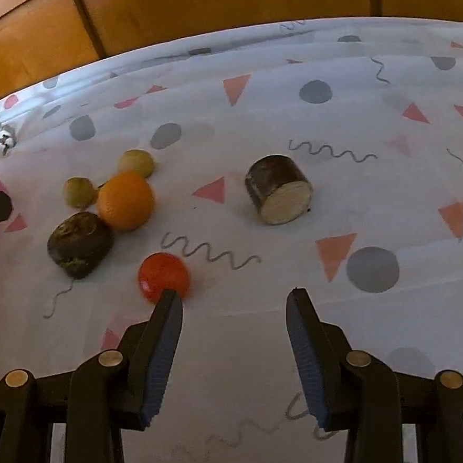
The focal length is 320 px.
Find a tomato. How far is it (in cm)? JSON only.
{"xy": [165, 275], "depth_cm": 16.3}
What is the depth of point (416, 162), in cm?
20.4
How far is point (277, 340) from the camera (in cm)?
14.8
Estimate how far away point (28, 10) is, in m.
0.33
